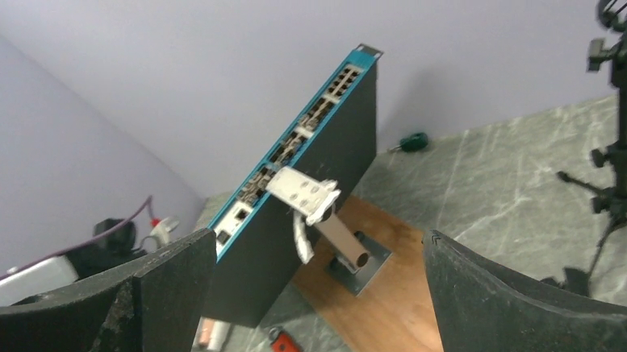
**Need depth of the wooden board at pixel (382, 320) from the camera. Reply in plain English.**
Depth: 54.0 centimetres.

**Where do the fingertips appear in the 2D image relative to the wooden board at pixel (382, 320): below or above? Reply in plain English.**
The fingertips appear above the wooden board at pixel (382, 320) in the 2D image.

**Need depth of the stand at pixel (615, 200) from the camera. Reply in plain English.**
Depth: 41.7 centimetres.

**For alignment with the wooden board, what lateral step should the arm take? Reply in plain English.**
That's 8.6 centimetres to the right.

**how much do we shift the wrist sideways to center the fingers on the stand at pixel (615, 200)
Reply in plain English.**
34.8 centimetres to the right to line up with the stand at pixel (615, 200).

